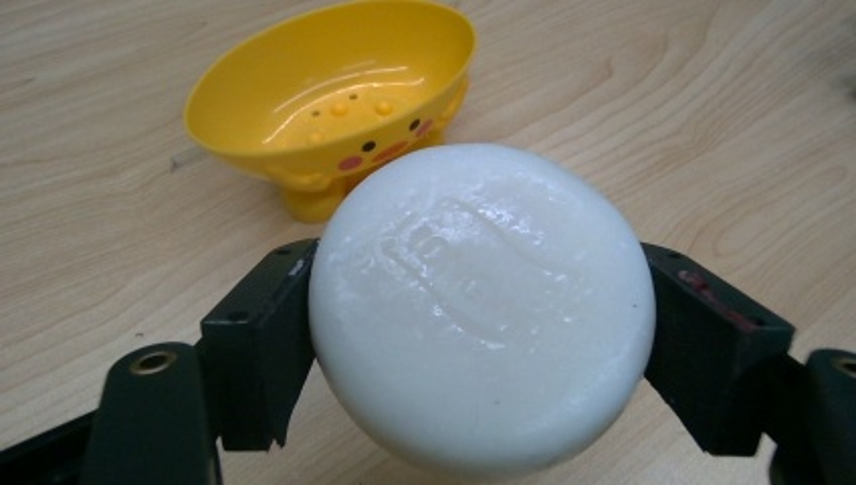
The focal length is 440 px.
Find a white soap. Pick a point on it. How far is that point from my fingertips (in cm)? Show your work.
Where the fingertips would meet: pixel (467, 267), depth ≈ 11.2 cm
White soap: pixel (483, 292), depth ≈ 7.4 cm
Ahead = object depth − fingertip depth = 7.4 − 11.2 = -3.8 cm
Right of the fingertips ≈ -0.1 cm
Down from the fingertips ≈ 0.2 cm
Distance = √(ahead² + right² + down²) = √((-3.8)² + (-0.1)² + 0.2²) = 3.8 cm
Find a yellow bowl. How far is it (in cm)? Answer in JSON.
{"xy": [332, 95], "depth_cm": 21.5}
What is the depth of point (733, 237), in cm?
21.2
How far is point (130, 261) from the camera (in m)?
0.191
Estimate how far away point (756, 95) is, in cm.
26.2
